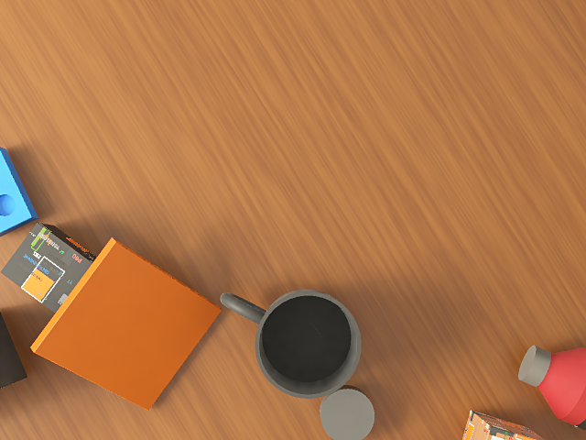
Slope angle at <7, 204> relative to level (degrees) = 0
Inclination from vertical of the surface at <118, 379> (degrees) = 52
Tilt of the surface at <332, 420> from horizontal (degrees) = 0
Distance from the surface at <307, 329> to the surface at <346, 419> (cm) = 7.9
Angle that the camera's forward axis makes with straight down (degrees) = 3
